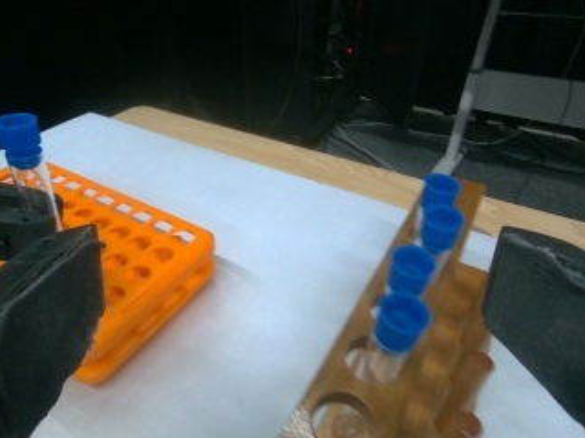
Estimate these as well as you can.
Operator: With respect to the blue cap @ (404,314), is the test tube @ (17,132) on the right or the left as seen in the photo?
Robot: left
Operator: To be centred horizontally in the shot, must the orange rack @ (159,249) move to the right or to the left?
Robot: right
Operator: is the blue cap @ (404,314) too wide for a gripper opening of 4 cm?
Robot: no
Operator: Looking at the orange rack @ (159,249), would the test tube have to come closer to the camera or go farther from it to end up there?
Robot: farther
